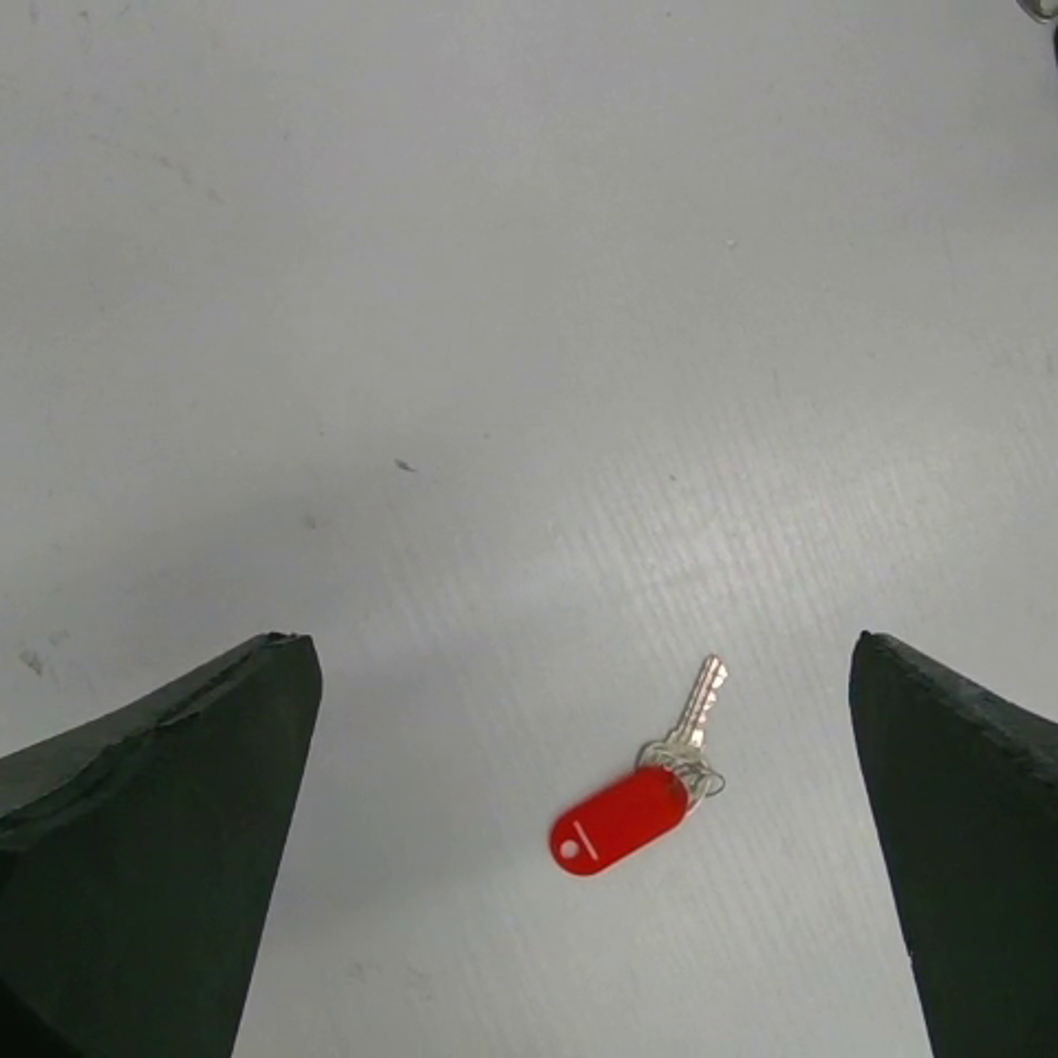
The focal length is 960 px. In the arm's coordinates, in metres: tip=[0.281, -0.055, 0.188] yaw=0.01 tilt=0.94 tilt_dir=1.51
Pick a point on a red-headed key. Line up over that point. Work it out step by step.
Red-headed key: pixel (635, 810)
Going straight down, the gripper lands at: (536, 625)
Gap right in the image ≈ 0.033 m
Gap up in the image ≈ -0.060 m
Image right, in the arm's axes = (cos(yaw), sin(yaw)) = (cos(0.01), sin(0.01)) = (1.000, 0.010)
Image up, in the arm's axes = (-sin(yaw), cos(yaw)) = (-0.010, 1.000)
Move = gap right × image right + gap up × image up = 0.033 × (1.000, 0.010) + (-0.060) × (-0.010, 1.000) = (0.034, -0.060) m
Goal = tip + move = (0.281, -0.055) + (0.034, -0.060) = (0.315, -0.115) m
Length of the move = √(0.034² + (-0.060)²) = 0.069 m
Lined up before the move (within 0.02 m)? 0.069 ≥ 0.02, so no
